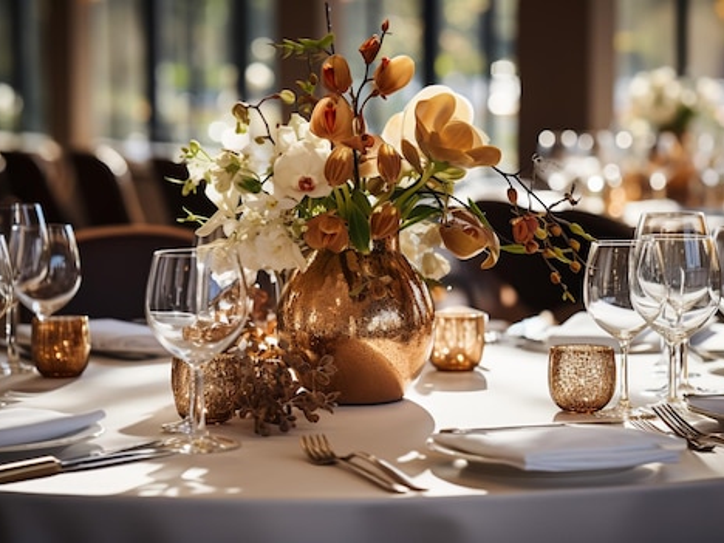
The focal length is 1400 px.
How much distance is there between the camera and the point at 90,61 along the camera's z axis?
11.9 metres

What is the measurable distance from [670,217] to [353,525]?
762 mm

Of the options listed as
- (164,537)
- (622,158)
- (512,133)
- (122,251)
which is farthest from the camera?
(512,133)

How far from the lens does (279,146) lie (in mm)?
1719

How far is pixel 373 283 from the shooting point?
173 centimetres

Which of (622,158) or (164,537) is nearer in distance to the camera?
(164,537)

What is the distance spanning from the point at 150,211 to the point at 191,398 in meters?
7.95

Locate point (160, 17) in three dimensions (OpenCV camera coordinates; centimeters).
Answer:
(-163, -205, 1134)

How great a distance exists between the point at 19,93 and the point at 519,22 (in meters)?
6.90

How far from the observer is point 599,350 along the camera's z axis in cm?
171

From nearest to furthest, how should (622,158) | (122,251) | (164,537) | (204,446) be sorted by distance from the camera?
(164,537) < (204,446) < (122,251) < (622,158)

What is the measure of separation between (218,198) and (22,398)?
1.21 feet

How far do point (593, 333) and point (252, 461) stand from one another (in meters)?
0.89

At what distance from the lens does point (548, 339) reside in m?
2.20

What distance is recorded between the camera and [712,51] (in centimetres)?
708

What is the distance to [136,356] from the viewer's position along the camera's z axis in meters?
2.14

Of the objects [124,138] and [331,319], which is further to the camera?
[124,138]

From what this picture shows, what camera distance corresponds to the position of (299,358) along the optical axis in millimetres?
1620

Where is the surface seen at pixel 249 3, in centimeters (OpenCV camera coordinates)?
(-84, -202, 1056)

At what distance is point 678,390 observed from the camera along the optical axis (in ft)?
5.87

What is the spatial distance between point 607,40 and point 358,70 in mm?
2692

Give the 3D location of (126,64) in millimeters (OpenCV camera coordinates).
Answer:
(-1977, -1737, 11771)

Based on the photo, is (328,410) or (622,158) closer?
(328,410)
